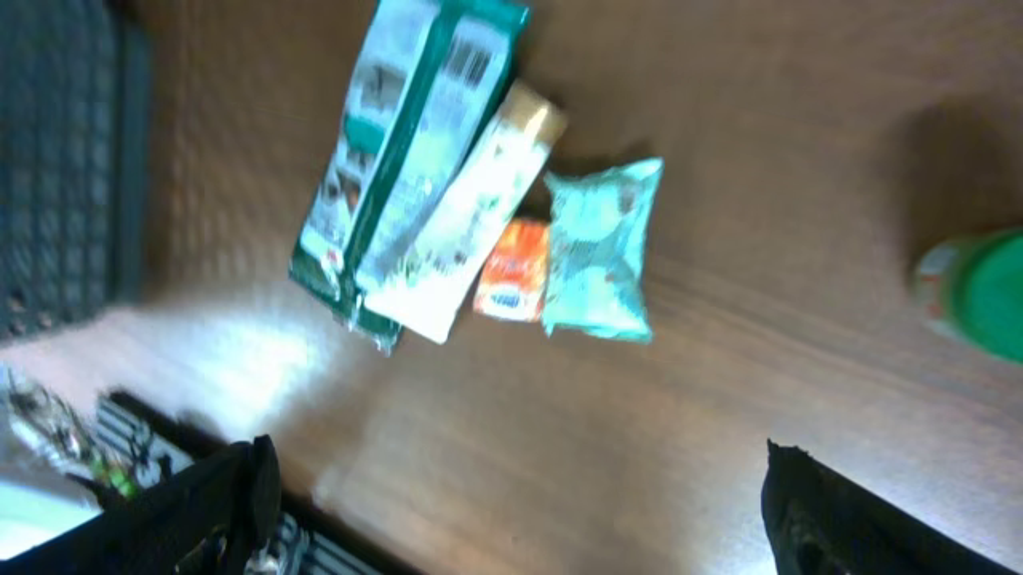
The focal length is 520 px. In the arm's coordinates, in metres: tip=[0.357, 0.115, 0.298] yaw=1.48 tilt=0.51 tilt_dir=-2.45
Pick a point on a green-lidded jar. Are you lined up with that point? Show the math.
Green-lidded jar: pixel (967, 281)
Where the gripper would land: (661, 304)
Error right in the picture ≈ 0.151 m
Error up in the picture ≈ 0.026 m
Picture right, in the arm's axes = (cos(yaw), sin(yaw)) = (cos(1.48), sin(1.48)) = (0.091, 0.996)
Picture up, in the arm's axes = (-sin(yaw), cos(yaw)) = (-0.996, 0.091)
Move = error right × picture right + error up × picture up = 0.151 × (0.091, 0.996) + 0.026 × (-0.996, 0.091) = (-0.012, 0.153) m
New position = tip + move = (0.357, 0.115) + (-0.012, 0.153) = (0.345, 0.268) m
Length of the move = √((-0.012)² + 0.153²) = 0.153 m
Lined up (within 0.02 m)? 0.153 ≥ 0.02, so no
